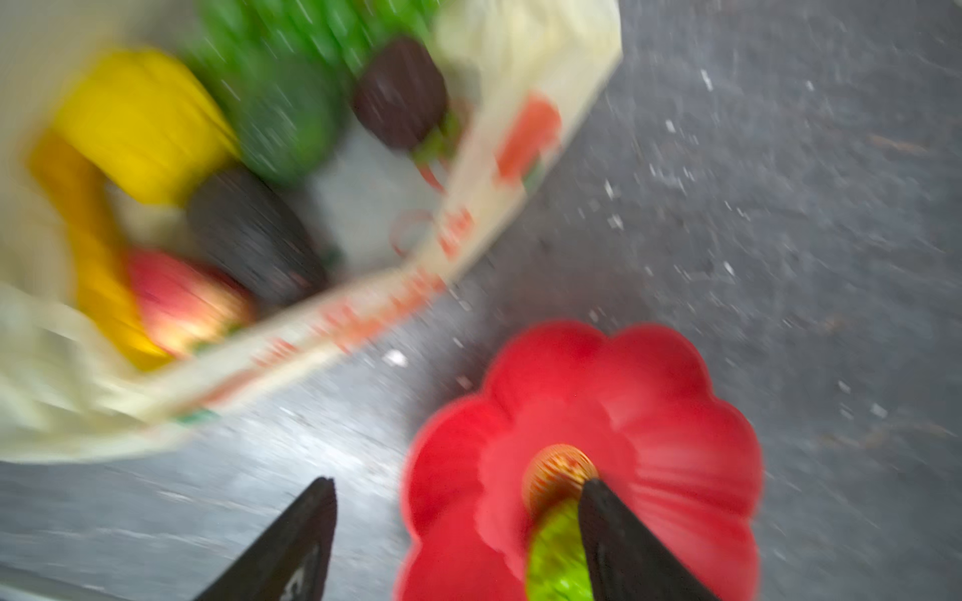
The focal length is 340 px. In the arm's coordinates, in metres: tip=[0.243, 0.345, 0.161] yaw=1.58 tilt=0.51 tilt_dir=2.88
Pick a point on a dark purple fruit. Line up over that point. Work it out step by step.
Dark purple fruit: at (402, 92)
Where the gripper would land: (425, 381)
Error right in the picture: about -0.016 m
Error up in the picture: about 0.163 m
Picture right, in the arm's axes = (cos(yaw), sin(yaw)) = (cos(1.58), sin(1.58)) = (-0.009, 1.000)
Picture up, in the arm's axes = (-sin(yaw), cos(yaw)) = (-1.000, -0.009)
Move = error right * picture right + error up * picture up = -0.016 * (-0.009, 1.000) + 0.163 * (-1.000, -0.009) = (-0.163, -0.017) m
Target = tip + move = (0.243, 0.345) + (-0.163, -0.017) = (0.080, 0.328) m
Length of the move = sqrt((-0.163)^2 + (-0.017)^2) = 0.164 m
Lined up before the move (within 0.02 m)? 0.164 >= 0.02, so no
